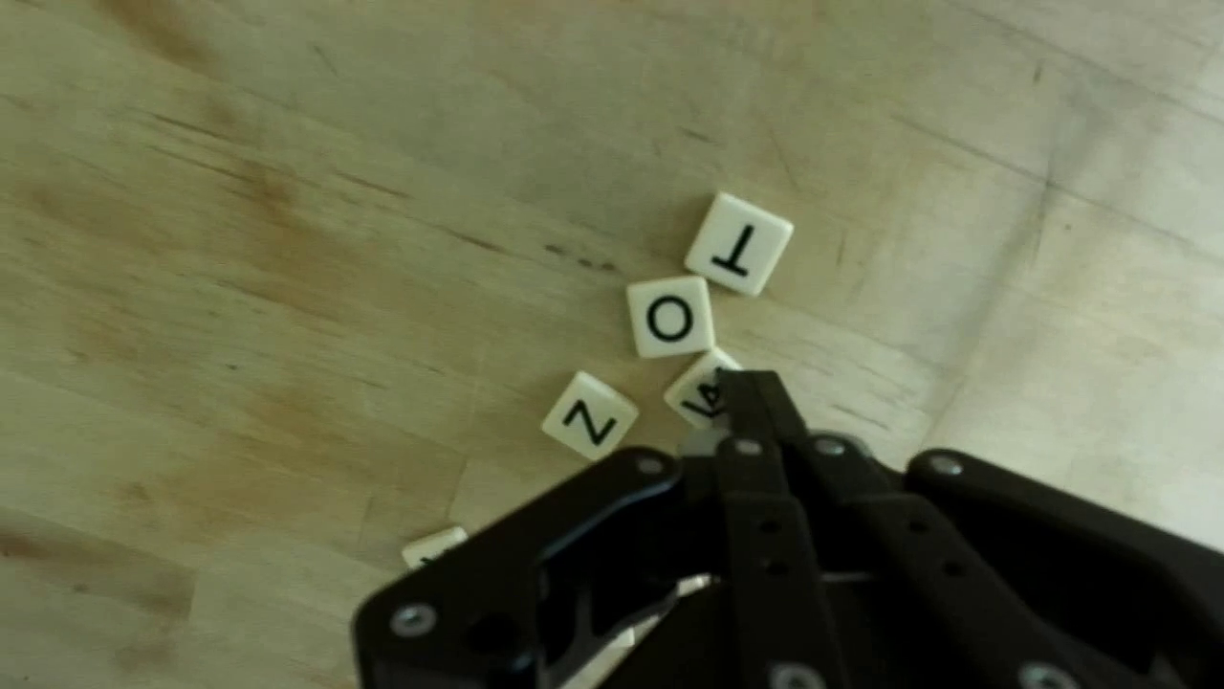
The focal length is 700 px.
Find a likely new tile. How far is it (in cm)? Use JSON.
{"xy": [746, 233], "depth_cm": 15.9}
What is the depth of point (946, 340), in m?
0.167
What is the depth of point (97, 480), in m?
0.198
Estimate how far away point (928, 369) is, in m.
0.171
